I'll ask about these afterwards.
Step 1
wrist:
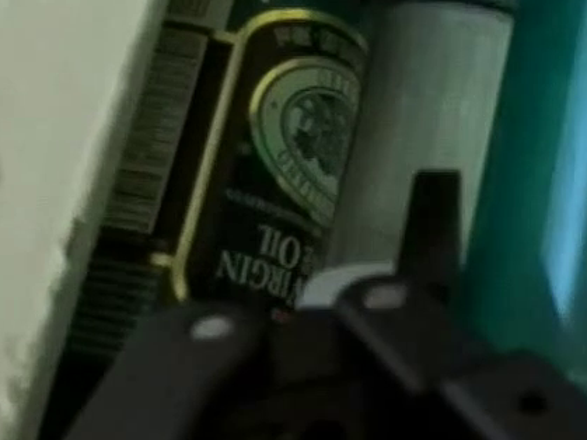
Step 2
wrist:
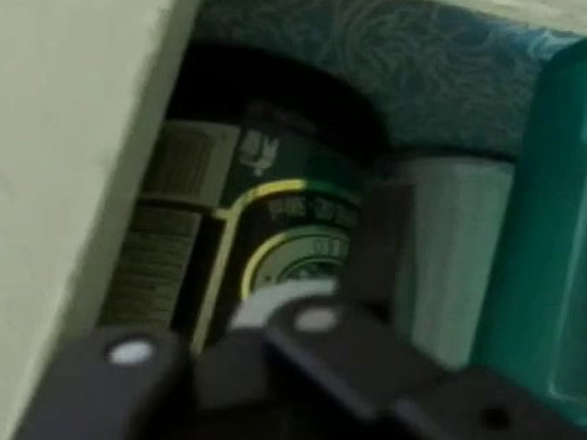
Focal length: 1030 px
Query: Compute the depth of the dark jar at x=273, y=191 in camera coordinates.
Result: 0.232 m
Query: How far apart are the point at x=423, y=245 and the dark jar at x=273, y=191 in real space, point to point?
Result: 0.053 m
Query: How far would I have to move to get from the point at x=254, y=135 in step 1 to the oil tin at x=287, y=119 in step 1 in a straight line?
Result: 0.009 m
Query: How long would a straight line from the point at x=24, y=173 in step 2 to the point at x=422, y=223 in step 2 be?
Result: 0.125 m
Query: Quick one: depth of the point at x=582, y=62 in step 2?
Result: 0.202 m
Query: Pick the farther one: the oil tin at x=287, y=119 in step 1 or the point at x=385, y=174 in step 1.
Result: the point at x=385, y=174 in step 1
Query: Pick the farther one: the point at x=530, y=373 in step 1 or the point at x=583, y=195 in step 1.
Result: the point at x=583, y=195 in step 1
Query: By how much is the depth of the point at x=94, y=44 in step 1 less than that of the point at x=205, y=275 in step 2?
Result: 0.071 m
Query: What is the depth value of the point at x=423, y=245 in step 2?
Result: 0.267 m
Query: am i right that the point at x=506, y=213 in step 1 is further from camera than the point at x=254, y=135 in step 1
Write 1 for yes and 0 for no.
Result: 0
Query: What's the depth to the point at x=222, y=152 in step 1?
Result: 0.215 m
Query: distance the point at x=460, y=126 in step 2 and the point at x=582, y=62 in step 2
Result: 0.059 m
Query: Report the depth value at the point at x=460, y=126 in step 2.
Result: 0.258 m
